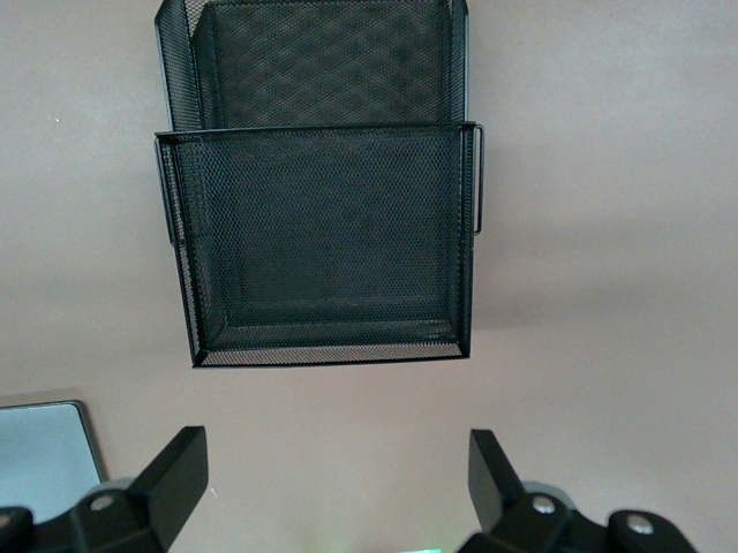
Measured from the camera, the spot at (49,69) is 464 mm away.
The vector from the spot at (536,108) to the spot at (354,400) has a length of 408 mm.
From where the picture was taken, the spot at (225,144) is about 375 mm away.
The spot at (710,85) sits 480 mm from the camera.
